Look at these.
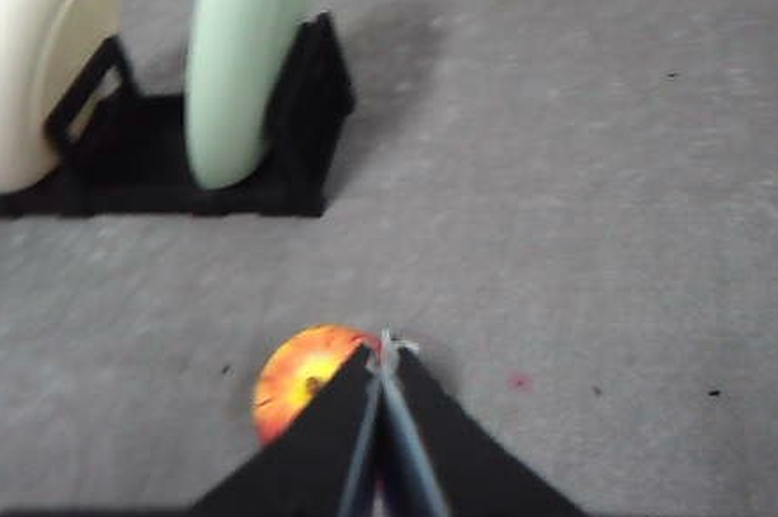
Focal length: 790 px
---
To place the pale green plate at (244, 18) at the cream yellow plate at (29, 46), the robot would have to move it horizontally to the left in the image.
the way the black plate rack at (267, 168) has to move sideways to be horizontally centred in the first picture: right.
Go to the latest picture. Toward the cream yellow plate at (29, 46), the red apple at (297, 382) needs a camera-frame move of 16.0 cm to the left, 16.6 cm up and 9.7 cm forward.
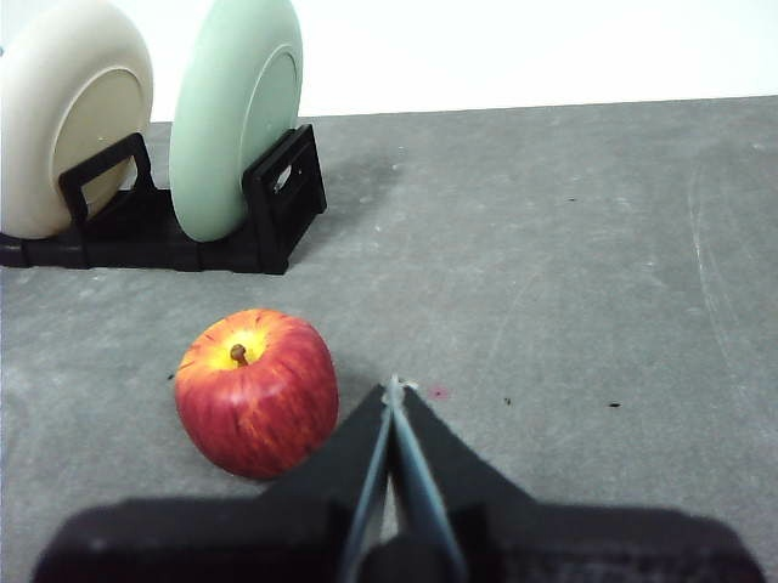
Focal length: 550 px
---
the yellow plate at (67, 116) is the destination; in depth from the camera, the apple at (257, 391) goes farther
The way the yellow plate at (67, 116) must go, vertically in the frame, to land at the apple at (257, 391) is down.
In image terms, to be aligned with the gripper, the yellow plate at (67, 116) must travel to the right.
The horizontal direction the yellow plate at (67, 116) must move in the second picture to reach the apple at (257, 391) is right.
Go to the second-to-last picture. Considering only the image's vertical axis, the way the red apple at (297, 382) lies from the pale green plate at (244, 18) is down.
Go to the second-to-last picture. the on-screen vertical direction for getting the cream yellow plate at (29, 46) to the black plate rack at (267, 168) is down
